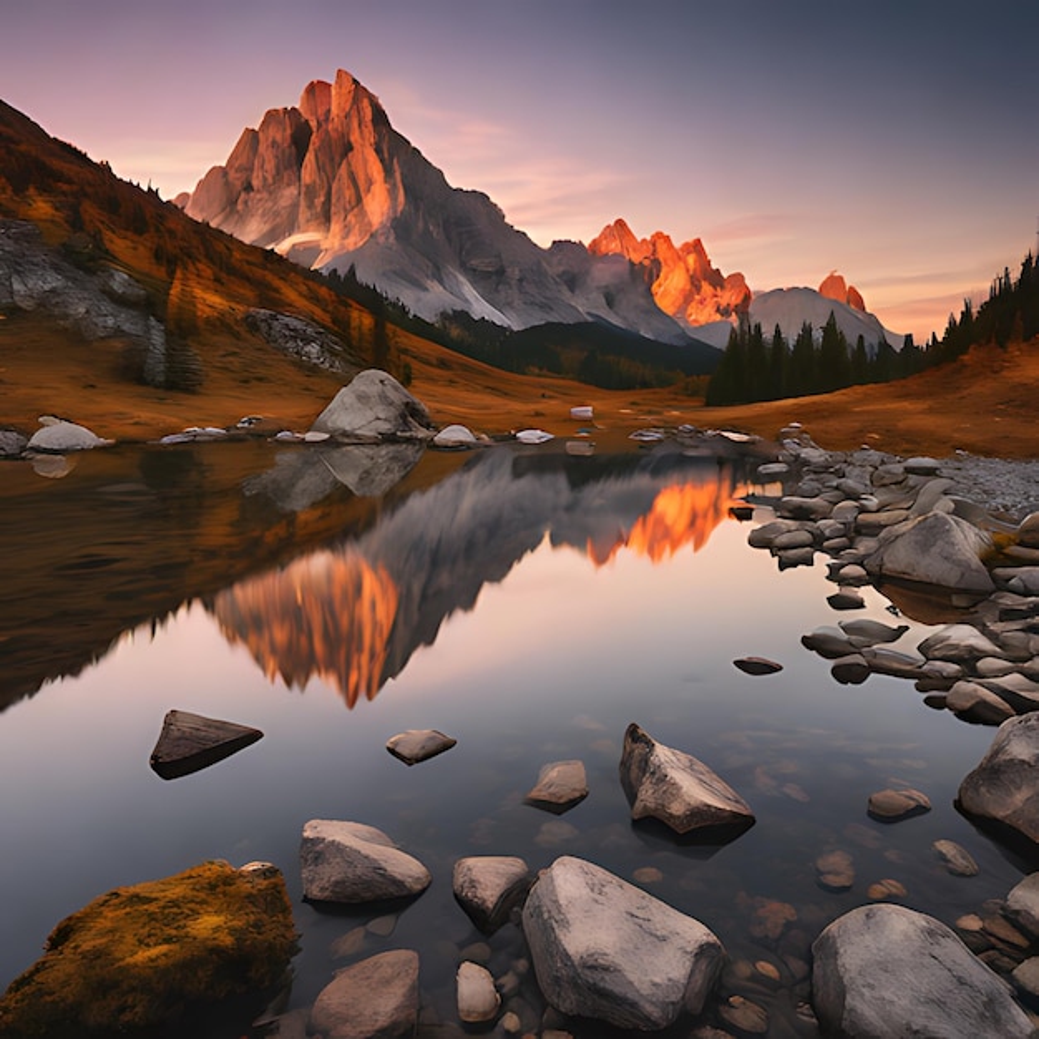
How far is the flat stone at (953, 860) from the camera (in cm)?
566.4
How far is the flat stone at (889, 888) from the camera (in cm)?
534.0
